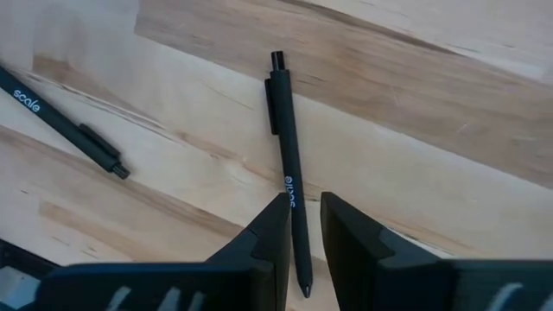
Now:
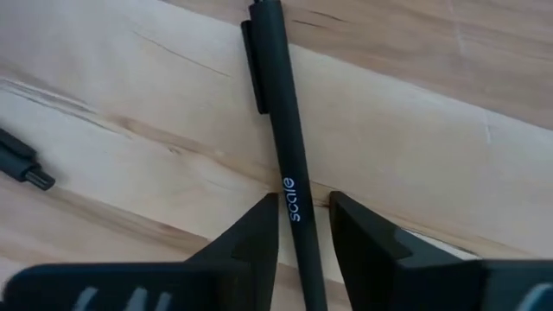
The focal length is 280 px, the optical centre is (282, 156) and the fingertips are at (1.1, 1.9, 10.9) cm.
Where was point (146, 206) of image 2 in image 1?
[189, 194]
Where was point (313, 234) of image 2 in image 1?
[304, 219]
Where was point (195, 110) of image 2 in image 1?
[231, 130]
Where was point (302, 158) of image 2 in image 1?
[298, 164]
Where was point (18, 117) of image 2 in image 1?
[113, 129]
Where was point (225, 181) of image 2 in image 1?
[246, 179]
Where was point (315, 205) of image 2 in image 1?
[305, 199]
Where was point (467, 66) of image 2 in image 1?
[401, 112]
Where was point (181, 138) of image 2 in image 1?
[219, 148]
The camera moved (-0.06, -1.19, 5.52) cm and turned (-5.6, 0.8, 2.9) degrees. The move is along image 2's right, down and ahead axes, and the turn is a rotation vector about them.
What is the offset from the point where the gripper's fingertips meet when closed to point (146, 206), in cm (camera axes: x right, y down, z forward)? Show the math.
Same point in image 1: (189, 194)
Lens distortion: small
With the camera's turn undone = (189, 194) rotated by (5.6, -0.8, -2.9) degrees = (187, 171)
Disparity in x = 187 - 146 = 41 px
Pixels from centre = 187 - 282 = -95 px
Depth = (focal length · move right - pixels from centre · move ahead) / disparity = (280 · (-0.06) - (-95) · 5.52) / 41 = (-16.8 - (-524.4)) / 41 = 507.6 / 41 = 12.4 cm
Right of the camera = (x - centre x) · depth / focal length = (146 - 282) · 12.4 / 280 = -6.0 cm
Down from the camera = (y - centre y) · depth / focal length = (206 - 156) · 12.4 / 280 = 2.2 cm
From the fingertips = (right, down, depth) - fingertips = (-6.0, 2.2, 12.4) - (1.1, 1.9, 10.9) = (-7.1, 0.3, 1.5) cm
Between the fingers? no
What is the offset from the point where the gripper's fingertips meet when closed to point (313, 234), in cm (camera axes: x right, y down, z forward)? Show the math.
Same point in image 1: (304, 219)
Lens distortion: small
With the camera's turn undone = (304, 219) rotated by (5.6, -0.8, -2.9) degrees = (302, 190)
Disparity in y = 190 - 234 = -44 px
Pixels from centre = 190 - 156 = 34 px
Depth = (focal length · move down - pixels from centre · move ahead) / disparity = (280 · (-1.19) - 34 · 5.52) / (-44) = (-333.2 - 187.68) / (-44) = -520.88 / (-44) = 11.8 cm
Right of the camera = (x - centre x) · depth / focal length = (313 - 282) · 11.8 / 280 = 1.3 cm
Down from the camera = (y - centre y) · depth / focal length = (234 - 156) · 11.8 / 280 = 3.3 cm
From the fingertips = (right, down, depth) - fingertips = (1.3, 3.3, 11.8) - (1.1, 1.9, 10.9) = (0.2, 1.4, 0.9) cm
Between the fingers? maybe
